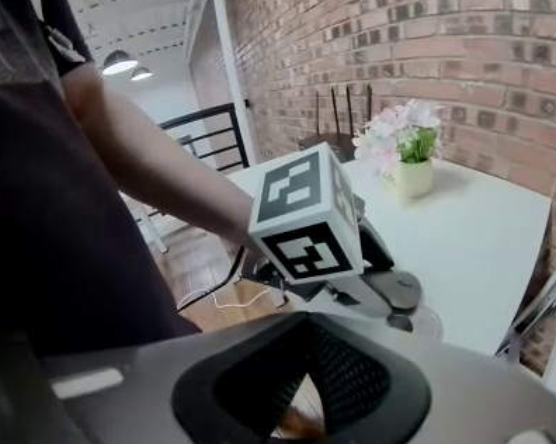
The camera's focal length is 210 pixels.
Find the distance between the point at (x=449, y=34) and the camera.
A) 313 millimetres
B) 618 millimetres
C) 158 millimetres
A
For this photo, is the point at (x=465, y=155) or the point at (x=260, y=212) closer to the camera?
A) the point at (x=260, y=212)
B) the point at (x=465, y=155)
A
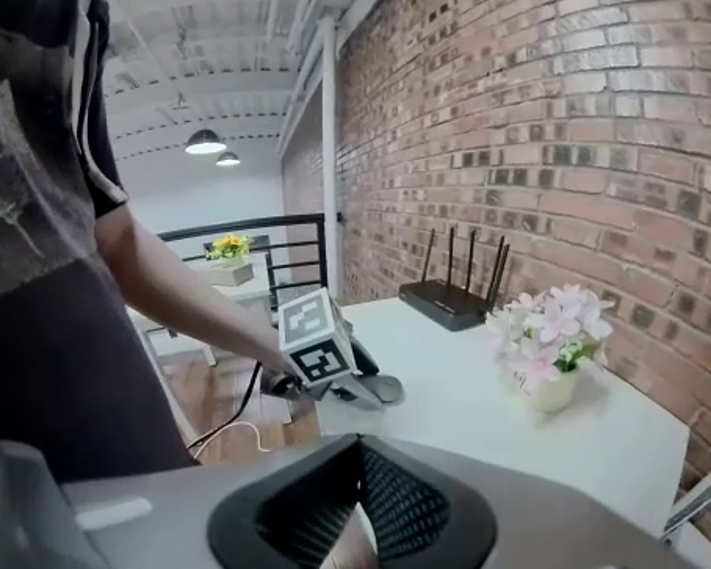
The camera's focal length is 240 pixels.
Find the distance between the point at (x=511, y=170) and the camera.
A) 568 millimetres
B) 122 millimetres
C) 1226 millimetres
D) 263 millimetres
A
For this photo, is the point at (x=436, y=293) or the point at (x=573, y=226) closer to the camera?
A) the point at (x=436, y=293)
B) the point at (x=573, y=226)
B
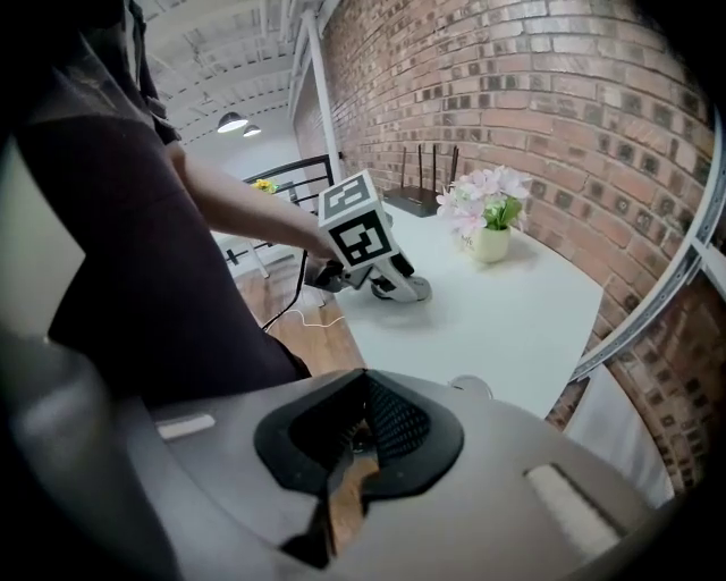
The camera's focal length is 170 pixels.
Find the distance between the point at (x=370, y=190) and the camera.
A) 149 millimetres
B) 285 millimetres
A
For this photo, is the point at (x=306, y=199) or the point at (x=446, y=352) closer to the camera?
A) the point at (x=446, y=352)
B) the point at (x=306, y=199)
A
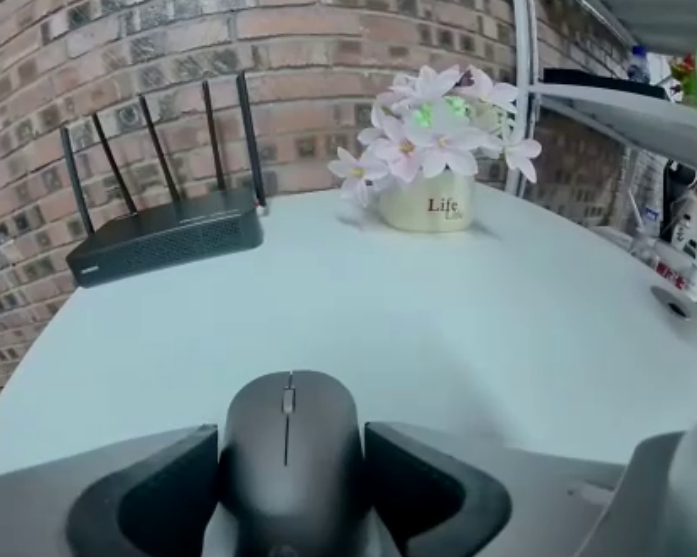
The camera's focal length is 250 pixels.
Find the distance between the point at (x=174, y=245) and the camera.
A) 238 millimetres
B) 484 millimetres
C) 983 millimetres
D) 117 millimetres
A
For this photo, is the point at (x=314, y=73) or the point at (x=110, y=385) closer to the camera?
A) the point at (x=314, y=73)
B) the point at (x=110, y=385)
B
